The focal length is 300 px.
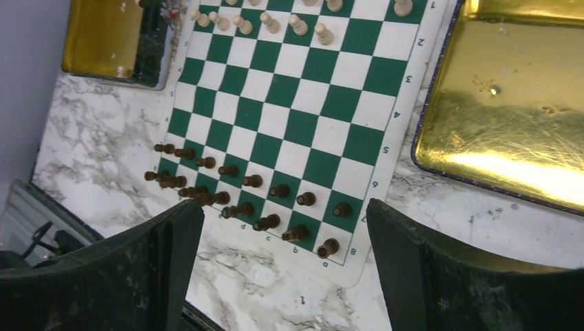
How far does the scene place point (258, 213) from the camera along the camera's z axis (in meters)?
0.364

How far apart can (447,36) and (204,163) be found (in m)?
0.295

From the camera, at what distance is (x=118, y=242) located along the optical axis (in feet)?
0.296

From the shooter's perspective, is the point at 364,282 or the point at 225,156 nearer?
the point at 364,282

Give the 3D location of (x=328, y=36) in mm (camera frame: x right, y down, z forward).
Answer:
(38, -143, 325)

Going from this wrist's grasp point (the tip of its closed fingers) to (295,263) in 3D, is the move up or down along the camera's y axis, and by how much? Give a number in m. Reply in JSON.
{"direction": "down", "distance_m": 0.091}

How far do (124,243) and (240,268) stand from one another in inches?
12.05

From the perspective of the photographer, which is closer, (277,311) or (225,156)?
(277,311)

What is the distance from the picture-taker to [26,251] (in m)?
0.561

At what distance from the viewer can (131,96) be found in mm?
469

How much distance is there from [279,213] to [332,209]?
0.065 m

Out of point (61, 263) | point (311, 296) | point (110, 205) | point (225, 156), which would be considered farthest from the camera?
point (110, 205)

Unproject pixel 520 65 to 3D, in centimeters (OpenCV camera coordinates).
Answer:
(19.6, -8.8, 25.6)

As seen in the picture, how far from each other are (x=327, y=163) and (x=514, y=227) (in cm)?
18.1

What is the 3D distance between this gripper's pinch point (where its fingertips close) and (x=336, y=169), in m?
0.184

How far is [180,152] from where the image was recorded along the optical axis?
1.286 ft

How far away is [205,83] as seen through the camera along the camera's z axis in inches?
15.93

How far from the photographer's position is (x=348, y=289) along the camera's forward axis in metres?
0.317

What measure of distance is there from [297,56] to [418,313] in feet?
1.032

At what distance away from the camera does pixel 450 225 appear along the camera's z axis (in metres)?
0.280

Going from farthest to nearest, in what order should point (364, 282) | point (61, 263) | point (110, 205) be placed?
point (110, 205), point (364, 282), point (61, 263)

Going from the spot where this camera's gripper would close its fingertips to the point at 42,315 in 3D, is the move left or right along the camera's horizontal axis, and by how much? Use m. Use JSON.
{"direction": "left", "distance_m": 0.043}

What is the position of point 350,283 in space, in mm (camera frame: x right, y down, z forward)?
(60, 123, 316)

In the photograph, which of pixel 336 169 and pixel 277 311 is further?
pixel 277 311

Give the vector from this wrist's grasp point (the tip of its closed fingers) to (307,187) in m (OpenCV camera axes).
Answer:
(0.021, 0.004, 0.189)

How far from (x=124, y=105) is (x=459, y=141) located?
47.6 centimetres

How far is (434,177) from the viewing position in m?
0.287
